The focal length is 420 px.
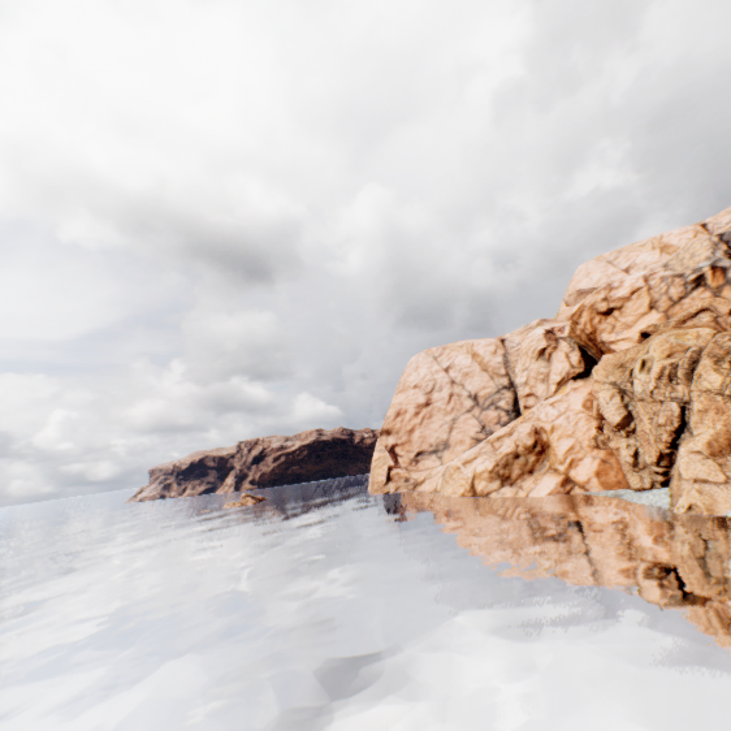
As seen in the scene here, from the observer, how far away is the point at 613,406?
127 ft

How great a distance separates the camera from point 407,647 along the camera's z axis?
16.1m

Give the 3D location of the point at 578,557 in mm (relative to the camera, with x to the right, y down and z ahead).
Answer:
(12405, 11198, 23454)

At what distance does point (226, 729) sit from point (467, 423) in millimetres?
67981

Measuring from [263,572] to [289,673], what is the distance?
51.9 feet

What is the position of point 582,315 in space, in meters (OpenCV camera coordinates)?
(30.72, -6.93, 57.60)

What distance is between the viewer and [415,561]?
27.6 m

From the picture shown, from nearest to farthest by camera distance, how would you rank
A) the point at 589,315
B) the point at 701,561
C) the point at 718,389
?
the point at 701,561 < the point at 718,389 < the point at 589,315

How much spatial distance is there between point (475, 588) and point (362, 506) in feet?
124

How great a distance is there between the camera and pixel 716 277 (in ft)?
157

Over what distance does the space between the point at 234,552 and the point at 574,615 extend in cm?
3138

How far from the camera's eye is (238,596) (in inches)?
1010

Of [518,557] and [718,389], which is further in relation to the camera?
[718,389]

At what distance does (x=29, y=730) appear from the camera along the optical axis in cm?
1445

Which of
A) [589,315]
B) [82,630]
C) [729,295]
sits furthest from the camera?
[589,315]

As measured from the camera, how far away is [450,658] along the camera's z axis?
48.5ft

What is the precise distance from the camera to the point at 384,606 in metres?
20.6

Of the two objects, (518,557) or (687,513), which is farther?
(687,513)

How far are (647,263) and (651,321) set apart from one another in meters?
31.1

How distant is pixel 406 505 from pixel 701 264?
47.4m

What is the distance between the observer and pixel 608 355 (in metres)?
46.5

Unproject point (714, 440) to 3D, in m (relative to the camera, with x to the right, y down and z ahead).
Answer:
(26.84, 5.80, 30.67)
